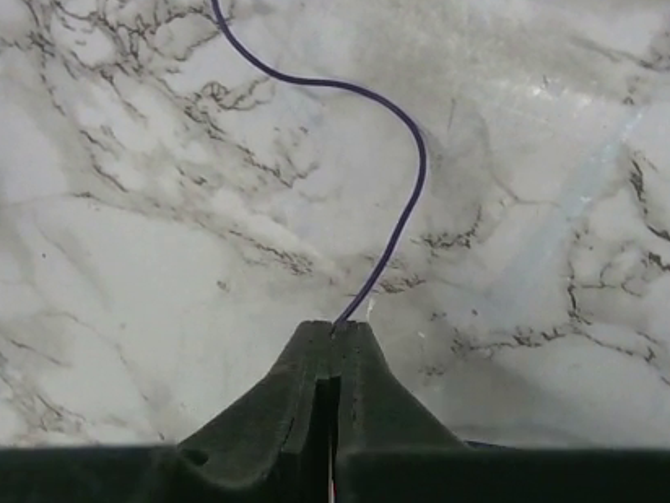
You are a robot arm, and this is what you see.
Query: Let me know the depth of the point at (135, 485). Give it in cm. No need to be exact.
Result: Roughly 3 centimeters.
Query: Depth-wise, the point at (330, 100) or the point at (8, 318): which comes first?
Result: The point at (330, 100).
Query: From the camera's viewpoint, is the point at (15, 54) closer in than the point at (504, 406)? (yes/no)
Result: No.
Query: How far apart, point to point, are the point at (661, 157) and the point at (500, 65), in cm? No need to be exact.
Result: Roughly 5 centimeters.
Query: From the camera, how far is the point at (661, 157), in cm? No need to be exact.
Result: Roughly 15 centimeters.
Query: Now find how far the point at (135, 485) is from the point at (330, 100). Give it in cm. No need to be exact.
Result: Roughly 17 centimeters.
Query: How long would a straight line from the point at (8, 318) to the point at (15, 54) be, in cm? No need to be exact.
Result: Roughly 10 centimeters.
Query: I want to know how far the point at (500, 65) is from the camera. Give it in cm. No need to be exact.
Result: Roughly 17 centimeters.
